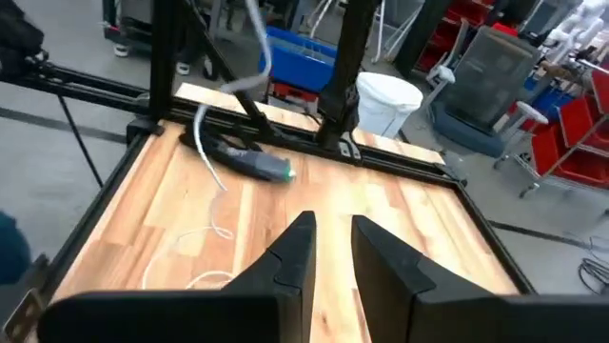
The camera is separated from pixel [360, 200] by 63 centimetres.
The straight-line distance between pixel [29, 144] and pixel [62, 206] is 43 centimetres.
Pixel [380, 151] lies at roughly 78 centimetres from the camera.
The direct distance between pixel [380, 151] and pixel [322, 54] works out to 152 centimetres.
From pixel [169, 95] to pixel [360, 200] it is 43 centimetres.
